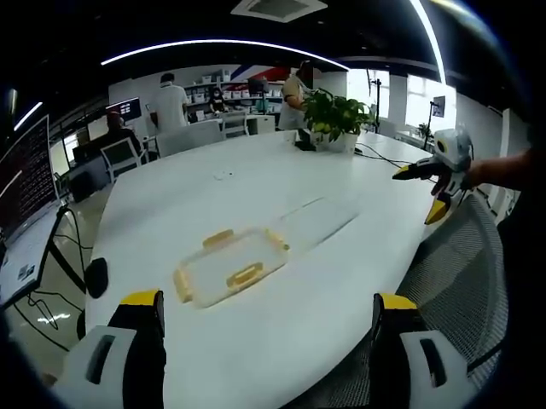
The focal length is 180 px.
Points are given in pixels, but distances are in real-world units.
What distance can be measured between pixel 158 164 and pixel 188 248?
0.746 m

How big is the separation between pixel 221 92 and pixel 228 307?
5734mm

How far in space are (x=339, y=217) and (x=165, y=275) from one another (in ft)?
1.250

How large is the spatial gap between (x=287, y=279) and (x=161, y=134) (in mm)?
1146

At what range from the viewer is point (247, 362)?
0.159 meters

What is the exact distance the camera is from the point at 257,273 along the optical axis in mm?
259

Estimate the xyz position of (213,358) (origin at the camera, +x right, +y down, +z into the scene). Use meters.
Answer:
(-0.071, 0.185, 0.160)

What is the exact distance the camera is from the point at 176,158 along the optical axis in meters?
0.887

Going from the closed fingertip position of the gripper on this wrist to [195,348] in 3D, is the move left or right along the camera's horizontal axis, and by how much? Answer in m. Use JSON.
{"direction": "left", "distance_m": 0.095}

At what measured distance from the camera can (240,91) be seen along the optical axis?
4950mm

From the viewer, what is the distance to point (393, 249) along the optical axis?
30.1cm

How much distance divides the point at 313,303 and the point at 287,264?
0.084 metres

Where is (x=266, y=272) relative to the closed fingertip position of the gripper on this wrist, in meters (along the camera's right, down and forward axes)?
(-0.004, 0.049, 0.155)

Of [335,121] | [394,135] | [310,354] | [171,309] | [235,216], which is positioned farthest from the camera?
[394,135]

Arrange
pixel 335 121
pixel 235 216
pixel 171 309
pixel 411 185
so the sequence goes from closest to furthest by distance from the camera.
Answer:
pixel 171 309, pixel 235 216, pixel 411 185, pixel 335 121

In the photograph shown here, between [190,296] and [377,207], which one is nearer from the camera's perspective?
[190,296]

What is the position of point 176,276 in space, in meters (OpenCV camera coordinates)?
(-0.163, 0.114, 0.266)

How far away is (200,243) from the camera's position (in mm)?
337

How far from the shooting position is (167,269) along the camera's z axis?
277mm

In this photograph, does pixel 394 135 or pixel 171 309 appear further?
pixel 394 135

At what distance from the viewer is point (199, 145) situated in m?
1.086

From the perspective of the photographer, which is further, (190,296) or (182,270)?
(182,270)

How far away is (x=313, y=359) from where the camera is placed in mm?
160

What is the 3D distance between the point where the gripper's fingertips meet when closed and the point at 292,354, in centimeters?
13.6

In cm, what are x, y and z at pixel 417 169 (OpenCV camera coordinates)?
(30.9, -8.5, 28.1)

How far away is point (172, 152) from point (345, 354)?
122.5 cm

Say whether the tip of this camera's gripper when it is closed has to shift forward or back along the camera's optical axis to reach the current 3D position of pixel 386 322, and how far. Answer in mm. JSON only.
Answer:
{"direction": "back", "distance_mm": 61}
